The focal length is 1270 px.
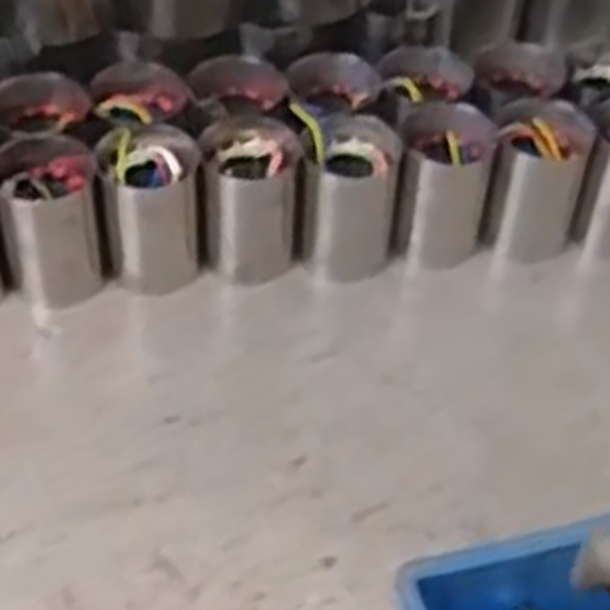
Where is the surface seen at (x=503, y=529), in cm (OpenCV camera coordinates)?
(16.1, 18.2, 101.7)

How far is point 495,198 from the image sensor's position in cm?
118.9

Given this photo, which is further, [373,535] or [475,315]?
[475,315]

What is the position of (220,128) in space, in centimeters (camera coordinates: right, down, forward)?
(-7.7, -16.0, 117.4)

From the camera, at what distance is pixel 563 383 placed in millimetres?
1170

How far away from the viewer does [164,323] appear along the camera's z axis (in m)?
1.168

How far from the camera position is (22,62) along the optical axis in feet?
3.961

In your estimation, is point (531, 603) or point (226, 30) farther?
point (226, 30)

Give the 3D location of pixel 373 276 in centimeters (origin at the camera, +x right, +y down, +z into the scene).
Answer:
(6.5, -2.7, 120.2)

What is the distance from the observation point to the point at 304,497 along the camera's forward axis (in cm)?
104.3

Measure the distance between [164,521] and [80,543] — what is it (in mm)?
68

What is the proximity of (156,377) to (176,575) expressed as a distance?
0.716ft

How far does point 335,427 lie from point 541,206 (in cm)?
29.3

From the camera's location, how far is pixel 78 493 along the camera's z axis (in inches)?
40.44

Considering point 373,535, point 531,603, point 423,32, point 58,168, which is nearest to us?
point 531,603

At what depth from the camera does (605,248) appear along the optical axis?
1.211m

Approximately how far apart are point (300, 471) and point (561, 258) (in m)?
0.346

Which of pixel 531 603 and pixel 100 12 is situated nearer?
pixel 531 603

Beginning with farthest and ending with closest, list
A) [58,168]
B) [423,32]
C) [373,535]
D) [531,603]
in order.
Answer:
1. [423,32]
2. [58,168]
3. [373,535]
4. [531,603]

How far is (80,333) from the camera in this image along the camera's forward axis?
1.144 m

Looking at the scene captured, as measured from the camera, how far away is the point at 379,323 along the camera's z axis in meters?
1.207

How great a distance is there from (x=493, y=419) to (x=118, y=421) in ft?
1.079

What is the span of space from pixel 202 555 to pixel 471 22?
68.7 centimetres
